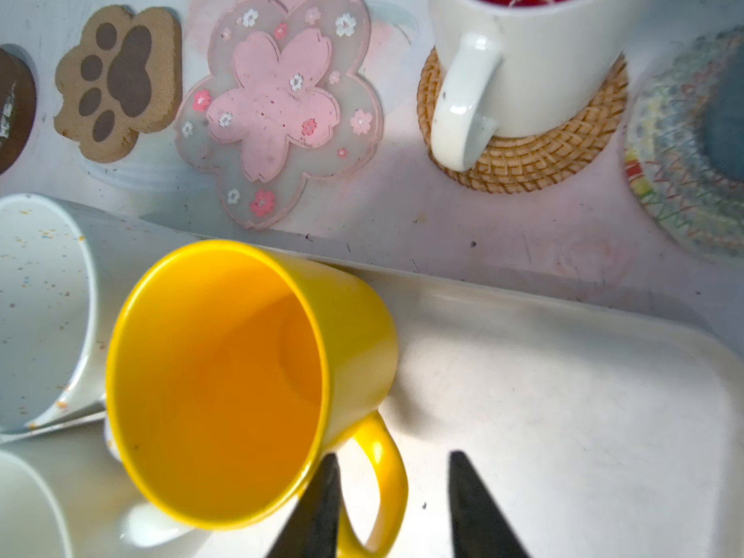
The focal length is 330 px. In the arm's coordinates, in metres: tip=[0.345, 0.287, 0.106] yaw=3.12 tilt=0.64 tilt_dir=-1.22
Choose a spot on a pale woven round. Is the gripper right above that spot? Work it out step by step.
Pale woven round: pixel (521, 164)
Spot straight below the gripper: (431, 399)
Error right in the picture ≈ 0.049 m
Error up in the picture ≈ 0.117 m
Picture right, in the arm's axes = (cos(yaw), sin(yaw)) = (cos(3.12), sin(3.12)) = (-1.000, 0.022)
Picture up, in the arm's axes = (-sin(yaw), cos(yaw)) = (-0.022, -1.000)
Move = error right · picture right + error up · picture up = 0.049 · (-1.000, 0.022) + 0.117 · (-0.022, -1.000) = (-0.052, -0.116) m
New position = tip + move = (0.345, 0.287) + (-0.052, -0.116) = (0.293, 0.171) m
Distance to move = √((-0.052)² + (-0.116)²) = 0.127 m
Lined up (within 0.02 m)? 0.127 ≥ 0.02, so no
